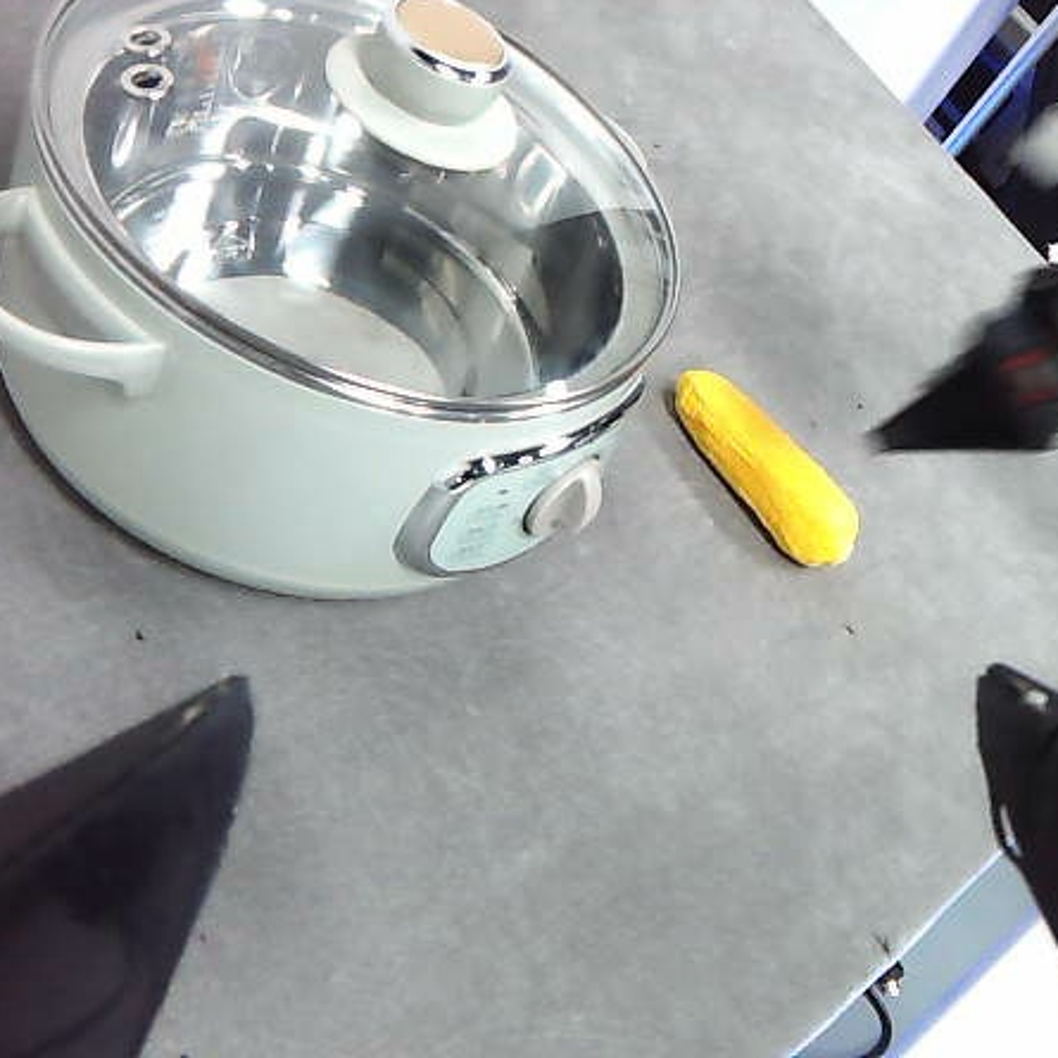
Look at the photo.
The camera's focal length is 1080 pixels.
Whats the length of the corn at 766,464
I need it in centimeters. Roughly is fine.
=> 14
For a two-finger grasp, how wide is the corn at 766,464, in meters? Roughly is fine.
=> 0.04
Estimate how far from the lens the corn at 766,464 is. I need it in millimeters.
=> 578
